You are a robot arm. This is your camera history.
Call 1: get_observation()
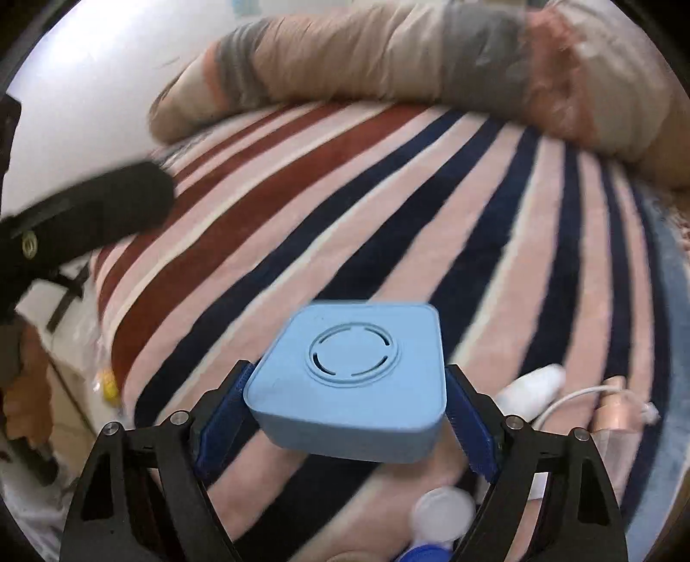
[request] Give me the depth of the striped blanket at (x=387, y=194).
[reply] ~23.8 cm
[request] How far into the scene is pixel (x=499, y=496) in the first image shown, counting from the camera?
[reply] ~4.3 cm
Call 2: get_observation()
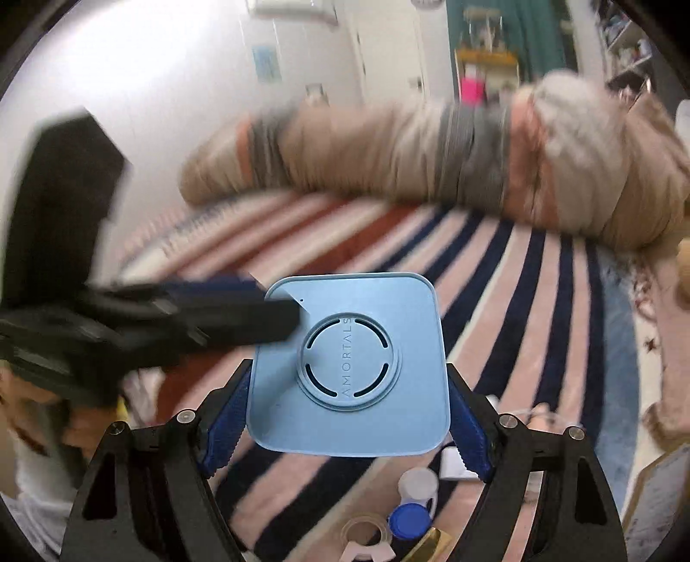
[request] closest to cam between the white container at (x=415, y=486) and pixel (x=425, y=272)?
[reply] The white container at (x=415, y=486)
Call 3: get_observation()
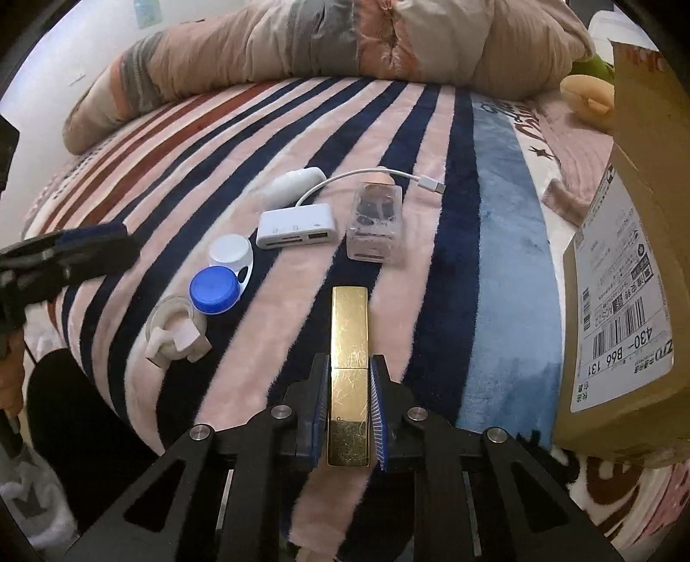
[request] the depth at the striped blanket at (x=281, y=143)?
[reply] ~25.7 cm
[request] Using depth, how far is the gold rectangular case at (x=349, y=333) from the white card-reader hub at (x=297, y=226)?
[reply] ~8.4 cm
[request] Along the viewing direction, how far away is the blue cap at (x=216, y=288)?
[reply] ~13.9 cm
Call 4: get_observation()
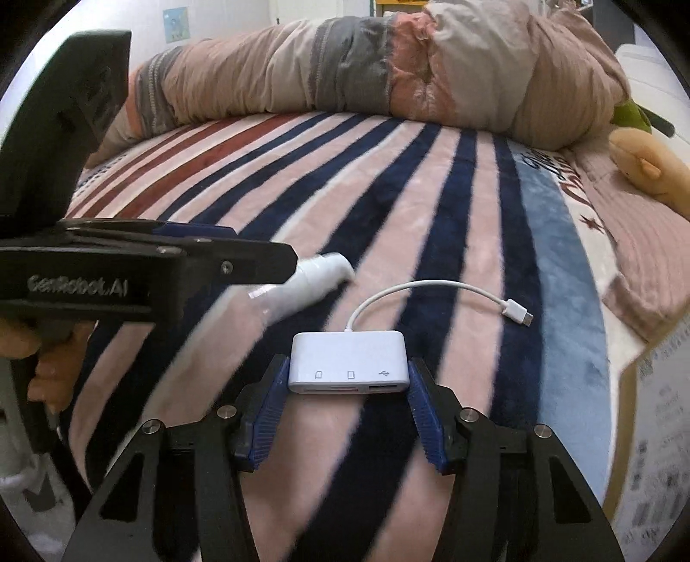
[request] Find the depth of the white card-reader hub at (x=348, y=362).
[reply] ~11.0 cm
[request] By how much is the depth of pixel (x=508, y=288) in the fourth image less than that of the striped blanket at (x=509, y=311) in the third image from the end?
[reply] 13.9 cm
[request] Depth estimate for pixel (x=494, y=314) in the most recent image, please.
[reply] ~14.4 cm
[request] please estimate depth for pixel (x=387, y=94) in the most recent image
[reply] ~38.0 cm
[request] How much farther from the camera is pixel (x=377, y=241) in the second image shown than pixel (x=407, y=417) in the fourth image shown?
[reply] 35.6 cm
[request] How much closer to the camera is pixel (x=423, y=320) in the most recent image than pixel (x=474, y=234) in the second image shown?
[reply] 30.5 cm
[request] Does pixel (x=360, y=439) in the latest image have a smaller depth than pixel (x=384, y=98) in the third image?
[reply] Yep
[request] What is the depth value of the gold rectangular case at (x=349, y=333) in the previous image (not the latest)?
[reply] ~12.3 cm
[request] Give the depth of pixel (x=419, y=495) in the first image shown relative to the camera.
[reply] ~10.3 cm
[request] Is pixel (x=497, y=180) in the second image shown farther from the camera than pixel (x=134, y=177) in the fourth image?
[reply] Yep
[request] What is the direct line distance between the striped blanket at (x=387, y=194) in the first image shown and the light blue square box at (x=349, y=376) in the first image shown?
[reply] ~18.9 cm
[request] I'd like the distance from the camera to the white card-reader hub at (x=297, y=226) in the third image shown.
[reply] ~16.9 cm
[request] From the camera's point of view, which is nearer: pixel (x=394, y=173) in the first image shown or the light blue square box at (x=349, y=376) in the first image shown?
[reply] The light blue square box at (x=349, y=376) in the first image shown
